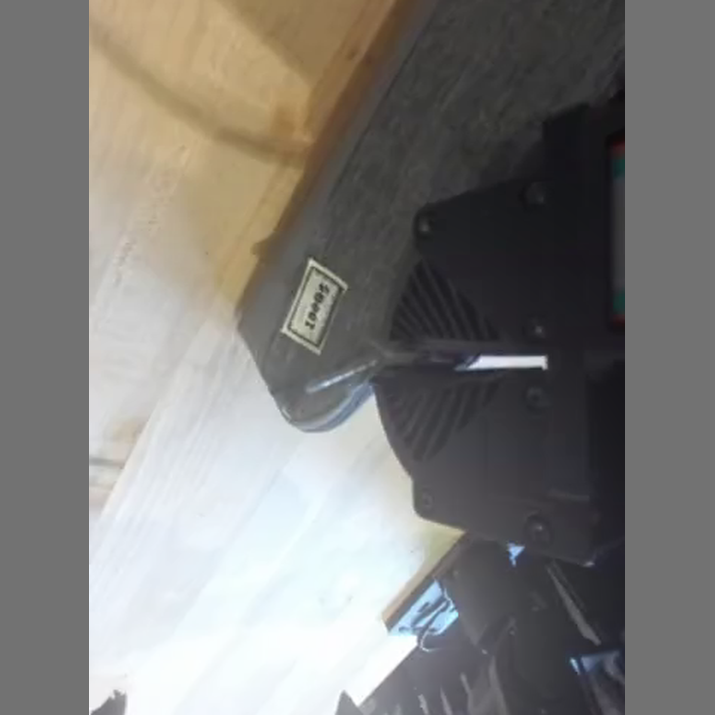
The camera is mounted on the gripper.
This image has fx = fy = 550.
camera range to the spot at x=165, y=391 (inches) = 11.1
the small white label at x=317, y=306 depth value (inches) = 9.1
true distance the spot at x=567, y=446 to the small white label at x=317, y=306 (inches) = 5.7
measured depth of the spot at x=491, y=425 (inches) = 4.8
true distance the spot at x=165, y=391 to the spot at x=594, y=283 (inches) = 9.3
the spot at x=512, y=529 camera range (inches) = 4.7
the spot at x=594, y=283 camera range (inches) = 3.7
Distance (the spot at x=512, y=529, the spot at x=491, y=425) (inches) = 0.9
